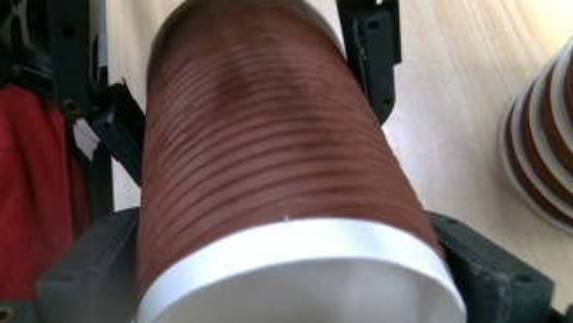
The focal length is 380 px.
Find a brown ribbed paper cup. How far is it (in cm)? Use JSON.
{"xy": [302, 311], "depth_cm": 6.2}
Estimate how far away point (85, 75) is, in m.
0.106
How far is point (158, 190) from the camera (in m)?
0.073
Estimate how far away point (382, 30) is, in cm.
10.4
